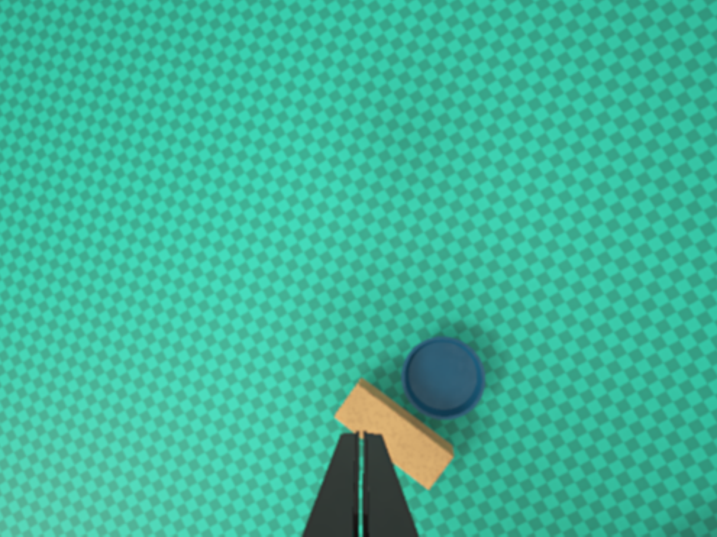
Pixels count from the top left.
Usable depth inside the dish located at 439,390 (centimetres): 0.7
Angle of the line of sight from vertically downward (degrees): 8
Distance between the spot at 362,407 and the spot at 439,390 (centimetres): 5.4
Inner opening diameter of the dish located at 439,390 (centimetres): 5.1
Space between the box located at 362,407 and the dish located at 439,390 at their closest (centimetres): 0.7
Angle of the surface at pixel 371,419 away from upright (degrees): 90
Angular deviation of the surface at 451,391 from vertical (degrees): 90
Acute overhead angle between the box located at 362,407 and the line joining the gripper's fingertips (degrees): 35
